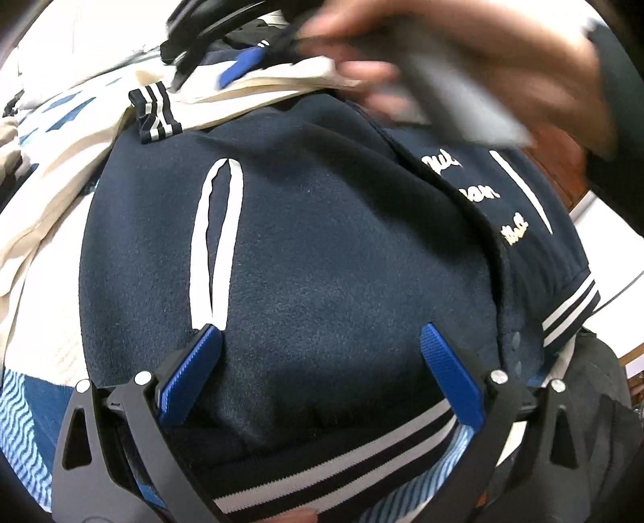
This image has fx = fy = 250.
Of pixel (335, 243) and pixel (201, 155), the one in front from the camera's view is pixel (335, 243).
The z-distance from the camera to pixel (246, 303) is 116 millimeters.
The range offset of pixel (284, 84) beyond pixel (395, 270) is 71 millimeters.
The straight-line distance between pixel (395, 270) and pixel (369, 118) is 175 millimeters.
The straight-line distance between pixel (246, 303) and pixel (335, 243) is 58 millimeters.
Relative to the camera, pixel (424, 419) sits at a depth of 100 millimeters.
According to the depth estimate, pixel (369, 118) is 222 millimeters from the camera.
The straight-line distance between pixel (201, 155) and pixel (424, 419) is 228 millimeters.
